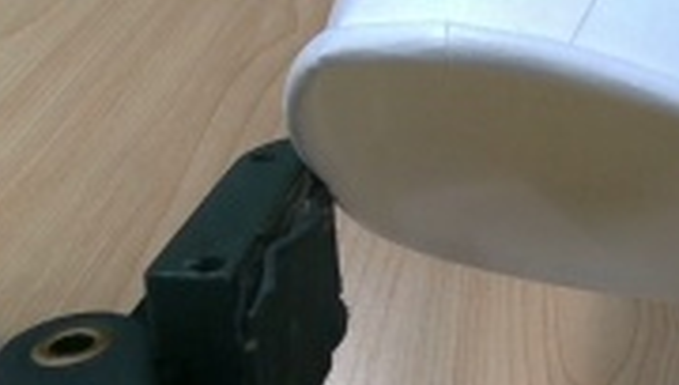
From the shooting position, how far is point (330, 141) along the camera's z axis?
0.091 meters

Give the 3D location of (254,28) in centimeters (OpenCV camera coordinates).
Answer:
(-3.1, -6.4, 33.2)

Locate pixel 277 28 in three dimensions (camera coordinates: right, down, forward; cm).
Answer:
(-2.2, -6.4, 33.1)

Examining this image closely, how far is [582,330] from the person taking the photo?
0.212 metres

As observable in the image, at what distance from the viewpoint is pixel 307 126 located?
0.294 feet

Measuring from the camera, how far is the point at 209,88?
308 mm

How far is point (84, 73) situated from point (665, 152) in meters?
0.280

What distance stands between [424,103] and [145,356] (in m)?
0.034

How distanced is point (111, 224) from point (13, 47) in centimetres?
11.3

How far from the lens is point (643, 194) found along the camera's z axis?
8.1 cm

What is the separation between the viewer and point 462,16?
0.238ft

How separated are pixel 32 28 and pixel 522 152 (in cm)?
30.5

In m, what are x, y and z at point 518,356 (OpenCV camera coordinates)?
(0.047, 0.043, 0.210)

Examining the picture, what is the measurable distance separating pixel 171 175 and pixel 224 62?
60 millimetres

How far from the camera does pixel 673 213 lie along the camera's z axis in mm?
82

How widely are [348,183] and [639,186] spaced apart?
3.4 cm

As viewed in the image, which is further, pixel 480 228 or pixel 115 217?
pixel 115 217

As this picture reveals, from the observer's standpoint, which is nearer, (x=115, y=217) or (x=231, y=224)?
(x=231, y=224)

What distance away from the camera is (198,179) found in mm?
275

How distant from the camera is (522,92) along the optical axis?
7.4 cm
